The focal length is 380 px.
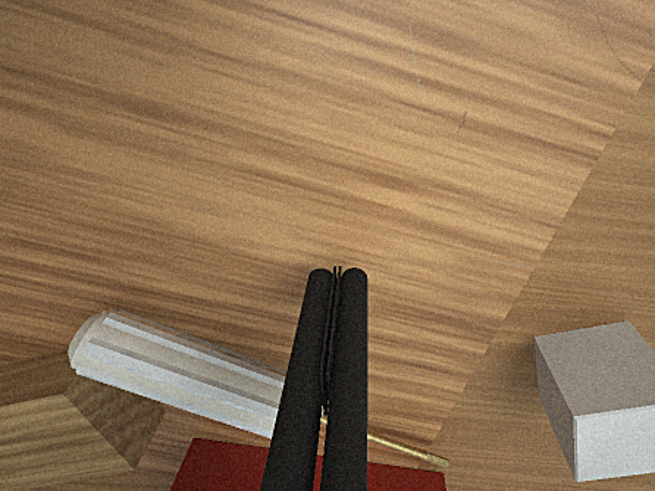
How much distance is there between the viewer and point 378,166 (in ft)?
0.330

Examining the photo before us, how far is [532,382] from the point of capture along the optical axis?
13.6 cm

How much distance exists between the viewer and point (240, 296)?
5.07 inches

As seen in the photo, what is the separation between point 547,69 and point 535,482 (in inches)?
6.77

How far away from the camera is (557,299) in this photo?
0.382 feet

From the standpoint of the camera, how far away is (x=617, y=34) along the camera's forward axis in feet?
0.252

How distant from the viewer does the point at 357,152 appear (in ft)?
0.325

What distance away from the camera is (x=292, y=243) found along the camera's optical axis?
11.6 cm

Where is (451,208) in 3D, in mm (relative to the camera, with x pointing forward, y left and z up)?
(104, -35, 11)

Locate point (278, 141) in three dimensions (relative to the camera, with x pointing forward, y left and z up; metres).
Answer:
(0.100, 0.013, 0.027)

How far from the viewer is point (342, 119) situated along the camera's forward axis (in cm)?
9.5
